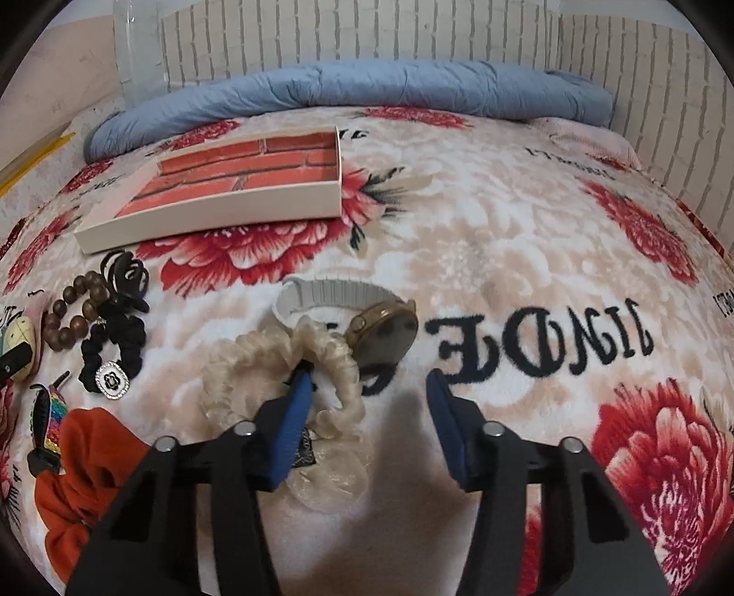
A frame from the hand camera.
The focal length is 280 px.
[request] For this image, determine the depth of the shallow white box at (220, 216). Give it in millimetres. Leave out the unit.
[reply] 224
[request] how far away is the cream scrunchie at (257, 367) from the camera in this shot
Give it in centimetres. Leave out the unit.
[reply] 11.6
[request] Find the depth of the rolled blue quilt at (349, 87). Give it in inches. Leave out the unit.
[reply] 24.5
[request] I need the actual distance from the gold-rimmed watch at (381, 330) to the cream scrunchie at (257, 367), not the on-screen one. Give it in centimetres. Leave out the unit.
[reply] 5.8
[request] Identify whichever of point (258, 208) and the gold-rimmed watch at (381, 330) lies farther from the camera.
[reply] point (258, 208)
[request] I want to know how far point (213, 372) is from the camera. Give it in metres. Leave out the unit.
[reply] 0.101
